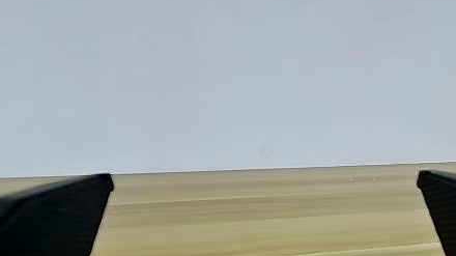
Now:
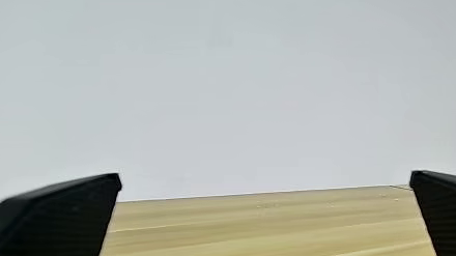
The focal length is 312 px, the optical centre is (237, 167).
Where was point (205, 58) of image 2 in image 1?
[298, 14]
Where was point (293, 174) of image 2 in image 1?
[394, 145]
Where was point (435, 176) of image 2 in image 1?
on the gripper
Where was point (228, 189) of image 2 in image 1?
[318, 160]
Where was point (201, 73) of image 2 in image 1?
[293, 32]
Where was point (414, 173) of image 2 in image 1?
on the gripper
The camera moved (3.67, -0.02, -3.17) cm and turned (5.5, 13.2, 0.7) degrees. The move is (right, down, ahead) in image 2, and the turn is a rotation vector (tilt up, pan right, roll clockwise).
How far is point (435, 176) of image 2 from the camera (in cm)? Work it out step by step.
In image 1: it moves with the camera, so can't triangulate
Depth by eye ≈ 8.5 cm
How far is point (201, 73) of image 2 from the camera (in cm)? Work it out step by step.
In image 1: (293, 32)
Lens distortion: small
Without the rotation = (293, 32) rotated by (-5.5, -13.2, -0.7) degrees = (218, 68)
Disparity in x = 218 - 201 = 17 px
Pixels from centre = 218 - 237 = -19 px
Depth = (focal length × move right - pixels from centre × move ahead) / disparity = (312 × 3.67 - (-19) × (-3.17)) / 17 = (1145.04 - 60.23) / 17 = 1084.81 / 17 = 63.8 cm
